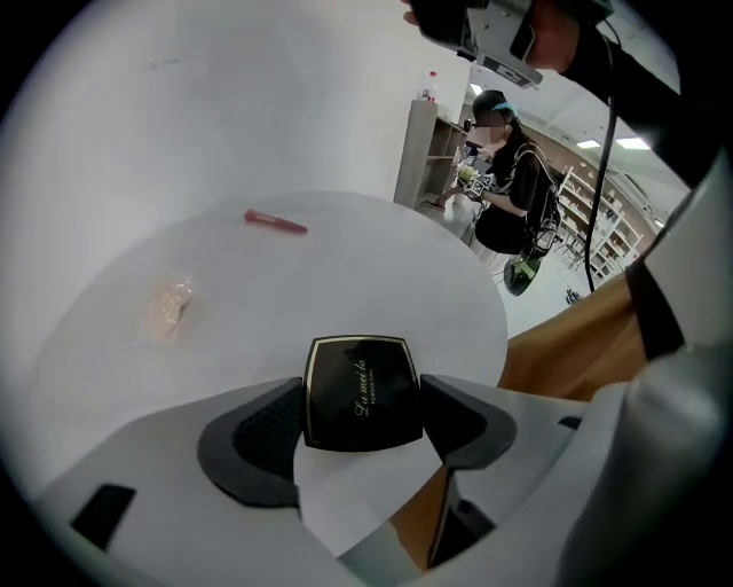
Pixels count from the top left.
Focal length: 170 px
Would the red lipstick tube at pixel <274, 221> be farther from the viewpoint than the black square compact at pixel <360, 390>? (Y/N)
Y
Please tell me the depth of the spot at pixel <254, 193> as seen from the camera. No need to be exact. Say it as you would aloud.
three hundred seventy-one millimetres
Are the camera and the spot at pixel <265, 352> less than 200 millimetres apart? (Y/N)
Y
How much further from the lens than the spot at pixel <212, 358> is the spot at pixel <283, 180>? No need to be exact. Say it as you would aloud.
three hundred seven millimetres
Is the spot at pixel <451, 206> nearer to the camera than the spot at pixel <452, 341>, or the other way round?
the spot at pixel <452, 341>
